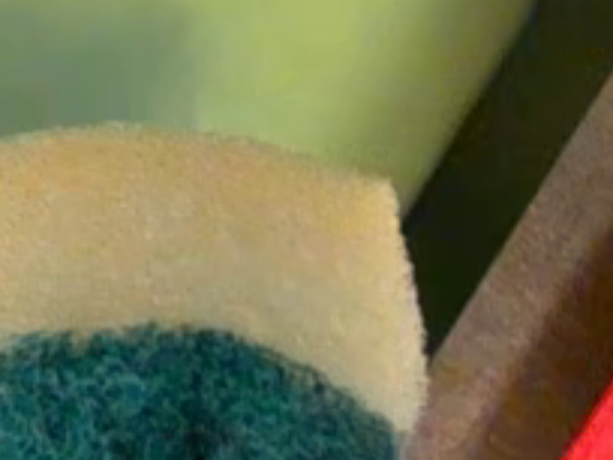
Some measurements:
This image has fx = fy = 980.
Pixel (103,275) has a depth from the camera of 7 centimeters.
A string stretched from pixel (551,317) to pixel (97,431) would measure 22 centimeters.
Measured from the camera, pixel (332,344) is 8 centimeters away.
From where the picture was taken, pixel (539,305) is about 28 centimeters away.
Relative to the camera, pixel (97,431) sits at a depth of 7 centimeters.
